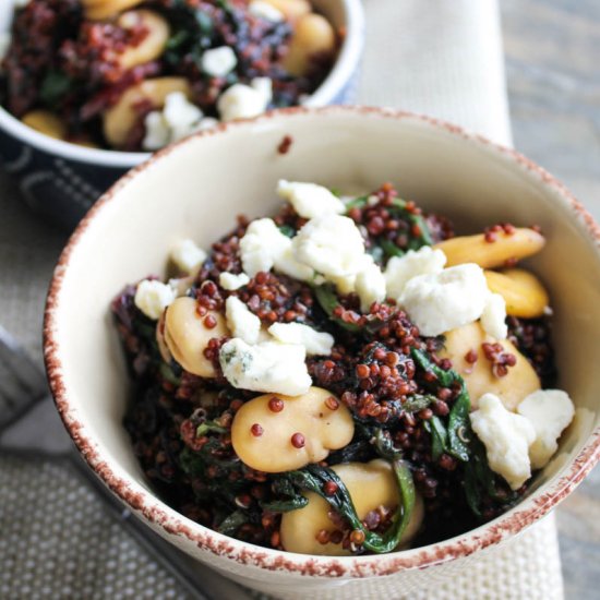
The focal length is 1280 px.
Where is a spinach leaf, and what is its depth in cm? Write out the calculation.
Location: (348, 510)
Endpoints: (288, 472), (408, 522)
Span in pixels = sqrt((408 - 288)^2 + (522 - 472)^2) = 130 px
Real span ≈ 2.8 cm
Distance from the camera = focal length * real span / span in pixels = 1280 * 2.8 / 130 = 27.6 cm
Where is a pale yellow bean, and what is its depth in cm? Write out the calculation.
Location: (364, 501)
Endpoints: (282, 538), (397, 486)
Span in pixels = sqrt((397 - 282)^2 + (538 - 486)^2) = 126 px
Real span ≈ 2.7 cm
Distance from the camera = focal length * real span / span in pixels = 1280 * 2.7 / 126 = 27.4 cm
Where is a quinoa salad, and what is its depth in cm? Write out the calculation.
Location: (344, 376)
Endpoints: (134, 383), (553, 367)
Span in pixels = sqrt((553 - 134)^2 + (383 - 367)^2) = 419 px
Real span ≈ 9.4 cm
Distance from the camera = focal length * real span / span in pixels = 1280 * 9.4 / 419 = 28.7 cm
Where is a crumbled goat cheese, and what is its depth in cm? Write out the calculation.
Location: (504, 440)
Endpoints: (484, 394), (523, 483)
Span in pixels = sqrt((523 - 484)^2 + (483 - 394)^2) = 97 px
Real span ≈ 2.1 cm
Distance from the camera = focal length * real span / span in pixels = 1280 * 2.1 / 97 = 27.7 cm
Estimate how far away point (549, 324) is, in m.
0.320
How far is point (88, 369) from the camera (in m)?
0.302
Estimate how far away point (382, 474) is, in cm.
27.8
